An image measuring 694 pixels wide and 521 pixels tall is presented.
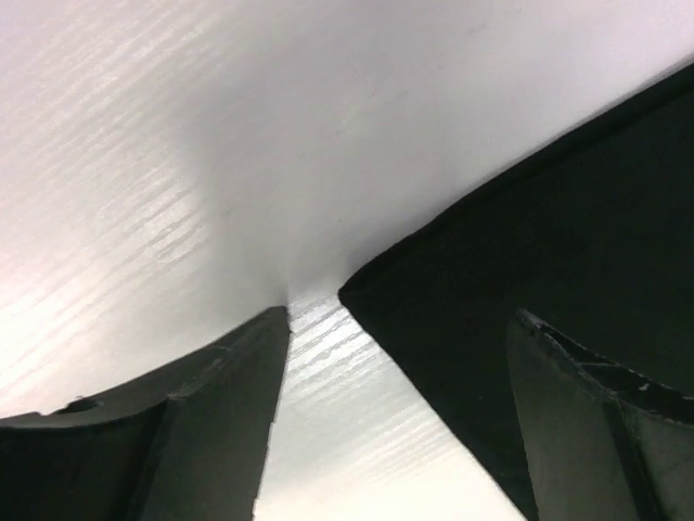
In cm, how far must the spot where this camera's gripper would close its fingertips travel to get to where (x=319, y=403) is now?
4.4

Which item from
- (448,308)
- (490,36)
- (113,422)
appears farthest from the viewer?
(448,308)

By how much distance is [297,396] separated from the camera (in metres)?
0.166

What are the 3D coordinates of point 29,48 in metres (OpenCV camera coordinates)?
(-0.076, -0.051, 0.120)

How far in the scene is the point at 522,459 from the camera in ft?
0.621

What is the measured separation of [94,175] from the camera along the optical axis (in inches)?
5.20

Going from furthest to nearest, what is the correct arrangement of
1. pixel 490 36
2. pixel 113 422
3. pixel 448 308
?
pixel 448 308 > pixel 490 36 > pixel 113 422

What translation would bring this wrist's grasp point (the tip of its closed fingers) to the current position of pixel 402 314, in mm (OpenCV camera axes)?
(4, -1, 8)

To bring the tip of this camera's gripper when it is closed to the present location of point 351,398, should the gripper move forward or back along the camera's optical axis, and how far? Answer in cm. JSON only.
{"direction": "forward", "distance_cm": 2.0}

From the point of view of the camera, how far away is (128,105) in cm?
12.6

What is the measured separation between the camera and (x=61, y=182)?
132mm

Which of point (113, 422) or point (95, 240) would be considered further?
point (95, 240)

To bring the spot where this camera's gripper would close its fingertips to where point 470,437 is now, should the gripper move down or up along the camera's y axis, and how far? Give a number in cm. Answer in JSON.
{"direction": "down", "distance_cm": 5.1}

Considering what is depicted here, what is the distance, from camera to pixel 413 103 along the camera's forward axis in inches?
5.14

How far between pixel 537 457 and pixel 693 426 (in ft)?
0.203

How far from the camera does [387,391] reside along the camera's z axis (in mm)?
169

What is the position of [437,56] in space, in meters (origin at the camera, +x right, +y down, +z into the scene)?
(0.025, -0.056, 0.126)

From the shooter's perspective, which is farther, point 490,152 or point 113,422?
point 490,152

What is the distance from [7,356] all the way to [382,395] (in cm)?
11.9

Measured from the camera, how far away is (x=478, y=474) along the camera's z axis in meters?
0.190

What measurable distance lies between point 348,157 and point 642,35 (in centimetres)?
9.3

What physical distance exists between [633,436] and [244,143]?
0.113m

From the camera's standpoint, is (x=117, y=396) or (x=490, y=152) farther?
(x=490, y=152)

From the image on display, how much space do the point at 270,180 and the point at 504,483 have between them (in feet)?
0.517

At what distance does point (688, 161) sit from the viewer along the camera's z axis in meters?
0.143

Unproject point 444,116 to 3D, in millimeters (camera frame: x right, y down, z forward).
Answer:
(28, -41, 133)

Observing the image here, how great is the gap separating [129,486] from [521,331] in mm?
97
